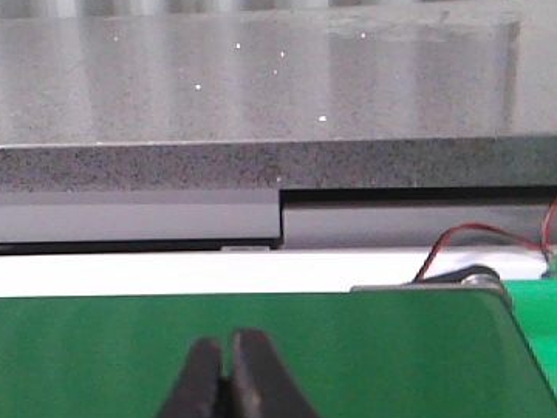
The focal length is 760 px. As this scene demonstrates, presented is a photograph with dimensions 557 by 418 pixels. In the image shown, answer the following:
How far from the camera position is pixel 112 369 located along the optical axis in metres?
0.339

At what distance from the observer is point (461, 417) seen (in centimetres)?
30.9

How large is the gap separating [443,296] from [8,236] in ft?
1.166

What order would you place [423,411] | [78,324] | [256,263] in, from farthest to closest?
[256,263]
[78,324]
[423,411]

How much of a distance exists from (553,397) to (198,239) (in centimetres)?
32.6

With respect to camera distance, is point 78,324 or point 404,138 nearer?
point 78,324

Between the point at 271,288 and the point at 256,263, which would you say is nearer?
the point at 271,288

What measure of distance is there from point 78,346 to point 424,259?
294mm

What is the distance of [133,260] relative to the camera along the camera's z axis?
1.880 ft

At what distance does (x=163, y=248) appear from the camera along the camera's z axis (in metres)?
0.600

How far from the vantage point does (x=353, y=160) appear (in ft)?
1.792

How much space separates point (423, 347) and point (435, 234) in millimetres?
244

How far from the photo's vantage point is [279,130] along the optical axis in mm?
564

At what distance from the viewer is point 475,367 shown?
1.112 ft

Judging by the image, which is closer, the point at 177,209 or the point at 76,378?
the point at 76,378

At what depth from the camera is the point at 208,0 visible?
1.021 metres

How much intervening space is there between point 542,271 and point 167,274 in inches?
10.32

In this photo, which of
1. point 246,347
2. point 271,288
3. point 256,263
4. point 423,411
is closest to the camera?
point 246,347

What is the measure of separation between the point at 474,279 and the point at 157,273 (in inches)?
9.44

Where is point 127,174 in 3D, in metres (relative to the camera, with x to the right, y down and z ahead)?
(-0.111, -0.026, 0.554)

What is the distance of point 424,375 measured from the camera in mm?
333

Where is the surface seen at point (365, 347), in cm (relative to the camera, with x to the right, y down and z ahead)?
(3.9, 6.3, 35.2)

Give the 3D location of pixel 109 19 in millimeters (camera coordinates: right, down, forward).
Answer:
(-236, -264, 1041)
